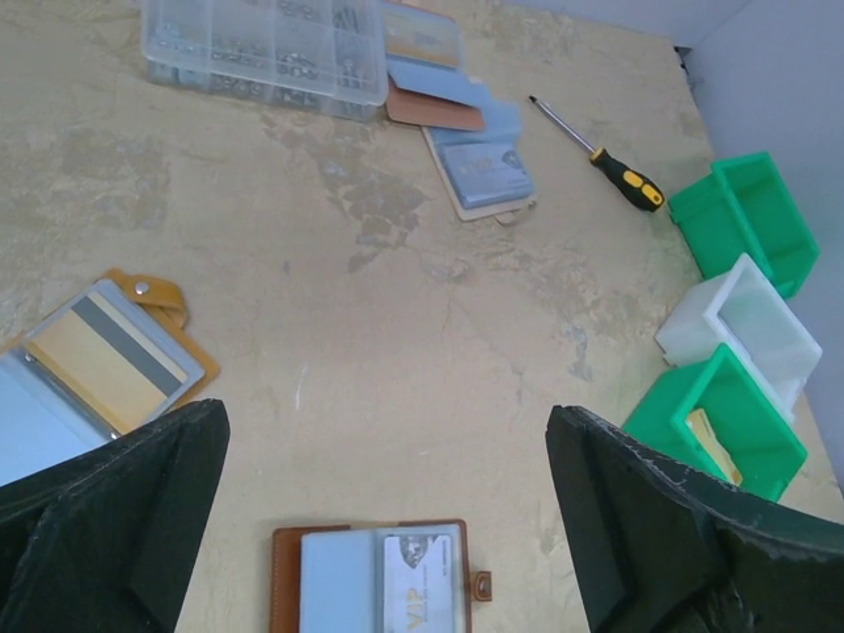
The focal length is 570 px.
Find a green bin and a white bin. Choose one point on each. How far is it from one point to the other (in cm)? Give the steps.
Green bin: at (693, 394), depth ≈ 51.0 cm
White bin: at (778, 339), depth ≈ 63.4 cm
Difference in the image plane ≈ 16.5 cm
Depth difference = 63.4 − 51.0 = 12.4 cm
Straight-line distance = √(difference in the image plane² + depth difference²) = √(16.5² + 12.4²) = 20.6 cm
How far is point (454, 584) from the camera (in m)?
0.43
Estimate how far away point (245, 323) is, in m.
0.44
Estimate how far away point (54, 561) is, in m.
0.08
